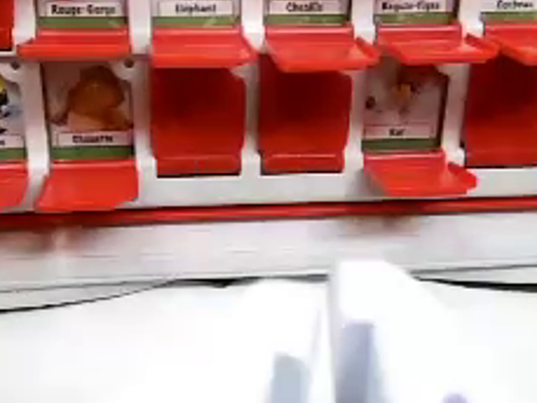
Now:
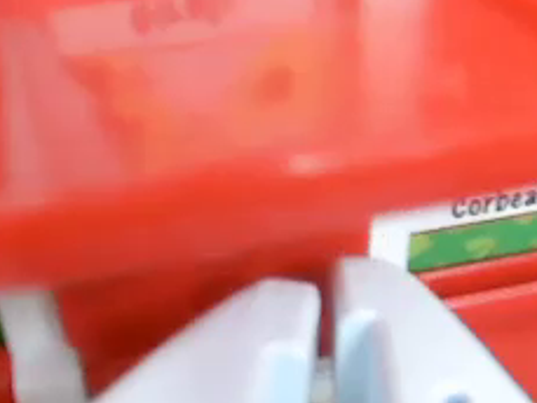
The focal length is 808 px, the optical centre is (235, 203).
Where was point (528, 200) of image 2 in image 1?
[524, 5]
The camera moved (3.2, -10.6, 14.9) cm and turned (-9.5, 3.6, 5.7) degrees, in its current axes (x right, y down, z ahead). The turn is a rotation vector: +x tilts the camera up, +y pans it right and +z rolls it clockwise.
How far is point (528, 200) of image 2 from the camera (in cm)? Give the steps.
Match in image 1: (524, 5)
Lens distortion: small
Without the rotation = (524, 5) rotated by (9.5, -3.6, -5.7) degrees = (455, -166)
Shift in y = -166 - 200 = -366 px
Pixels from centre = -166 - 203 = -369 px
Depth = (focal length · move down - pixels from centre · move ahead) / shift = (808 · (-10.6) - (-369) · 14.9) / (-366) = (-8564.8 - (-5498.1)) / (-366) = -3066.7 / (-366) = 8.4 cm
